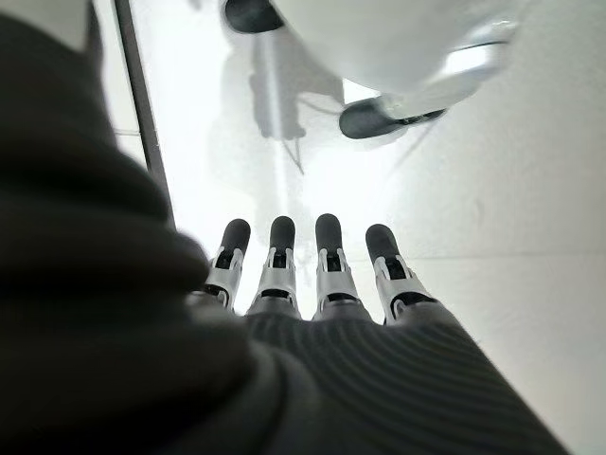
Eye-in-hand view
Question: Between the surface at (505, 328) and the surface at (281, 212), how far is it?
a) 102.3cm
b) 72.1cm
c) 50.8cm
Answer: c

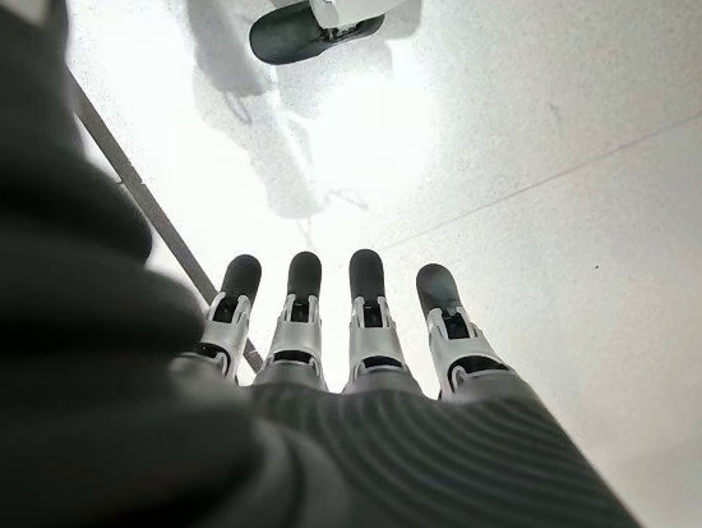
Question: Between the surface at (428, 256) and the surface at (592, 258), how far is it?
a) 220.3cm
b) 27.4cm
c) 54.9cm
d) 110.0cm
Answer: b

